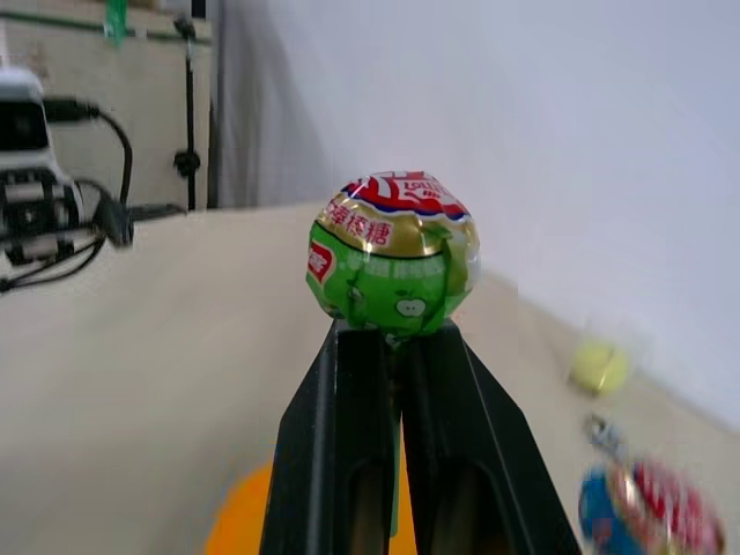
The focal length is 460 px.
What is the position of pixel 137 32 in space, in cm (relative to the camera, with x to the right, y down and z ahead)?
(-50.3, -54.2, 99.8)

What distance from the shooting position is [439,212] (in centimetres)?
7.5

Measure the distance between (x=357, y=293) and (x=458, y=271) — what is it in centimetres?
1.7

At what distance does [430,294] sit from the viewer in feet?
0.233

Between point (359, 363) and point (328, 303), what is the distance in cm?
1.5

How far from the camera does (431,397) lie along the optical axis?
0.064m

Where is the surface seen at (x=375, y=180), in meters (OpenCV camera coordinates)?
(0.002, -0.017, 0.082)

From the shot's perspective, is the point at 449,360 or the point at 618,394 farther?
the point at 618,394

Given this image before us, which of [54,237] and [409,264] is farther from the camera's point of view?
[54,237]

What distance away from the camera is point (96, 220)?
28.4 cm

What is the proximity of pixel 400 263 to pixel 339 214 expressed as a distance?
0.052 ft

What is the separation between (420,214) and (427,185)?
10 millimetres

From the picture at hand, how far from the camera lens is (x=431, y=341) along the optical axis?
0.073m

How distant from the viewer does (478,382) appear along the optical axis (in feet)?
0.224

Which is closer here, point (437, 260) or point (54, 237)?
point (437, 260)

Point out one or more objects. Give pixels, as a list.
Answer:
- blue lollipop [648, 526]

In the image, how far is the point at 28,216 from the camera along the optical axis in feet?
0.843

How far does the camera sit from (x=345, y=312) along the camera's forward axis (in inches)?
2.95
